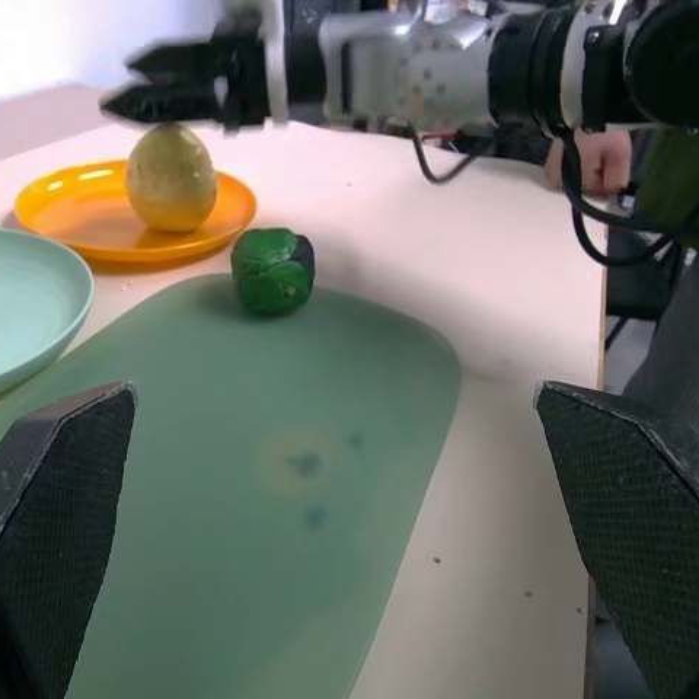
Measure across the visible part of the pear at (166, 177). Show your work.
Physical size ≈ 6.9 cm
Endpoints: (125, 177), (217, 177)
Size in pixels = 217 - 125 = 92 px
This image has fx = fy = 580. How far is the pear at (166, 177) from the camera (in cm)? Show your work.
Distance from the camera = focal length * physical size / size in pixels = 580 * 6.9 / 92 = 43.5 cm
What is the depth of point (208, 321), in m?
0.367
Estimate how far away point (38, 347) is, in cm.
32.9
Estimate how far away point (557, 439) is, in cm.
9.6
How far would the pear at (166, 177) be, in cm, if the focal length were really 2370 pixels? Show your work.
Distance from the camera = focal length * physical size / size in pixels = 2370 * 6.9 / 92 = 177.8 cm
